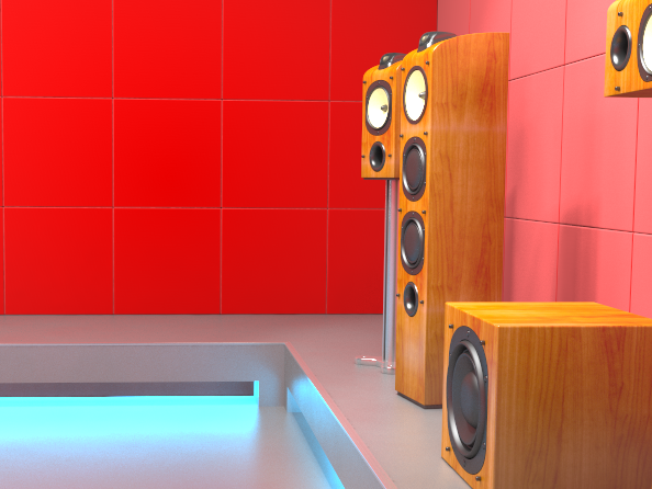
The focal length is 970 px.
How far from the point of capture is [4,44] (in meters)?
4.30

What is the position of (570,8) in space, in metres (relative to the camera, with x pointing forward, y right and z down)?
(3.11, 0.75, -0.73)

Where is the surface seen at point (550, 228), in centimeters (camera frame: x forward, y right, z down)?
(325, 73, -5)

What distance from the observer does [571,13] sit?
310 cm

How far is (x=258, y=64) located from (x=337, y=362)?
5.52 ft

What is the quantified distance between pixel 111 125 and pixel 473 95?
218 cm

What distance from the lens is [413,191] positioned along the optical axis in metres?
2.80

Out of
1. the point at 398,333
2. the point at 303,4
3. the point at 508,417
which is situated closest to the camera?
the point at 508,417

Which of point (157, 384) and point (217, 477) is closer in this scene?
point (217, 477)

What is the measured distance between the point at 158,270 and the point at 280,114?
92 cm

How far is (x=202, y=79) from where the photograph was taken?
445cm

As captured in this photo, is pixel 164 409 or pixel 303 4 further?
pixel 303 4

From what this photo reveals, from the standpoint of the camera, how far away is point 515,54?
3585mm

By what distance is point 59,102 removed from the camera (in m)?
4.35

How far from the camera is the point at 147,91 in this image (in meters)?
4.41

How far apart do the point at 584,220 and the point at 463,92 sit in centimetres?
60

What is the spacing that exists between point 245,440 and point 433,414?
2.81 ft

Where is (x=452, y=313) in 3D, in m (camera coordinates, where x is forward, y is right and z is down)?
(2.18, 0.28, 0.15)

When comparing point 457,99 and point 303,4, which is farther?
point 303,4

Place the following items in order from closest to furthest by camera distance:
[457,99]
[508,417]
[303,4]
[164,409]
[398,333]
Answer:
[508,417], [457,99], [398,333], [164,409], [303,4]

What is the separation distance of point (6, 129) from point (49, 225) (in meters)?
0.48

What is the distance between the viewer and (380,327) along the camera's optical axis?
13.9 ft

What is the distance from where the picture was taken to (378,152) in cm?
330
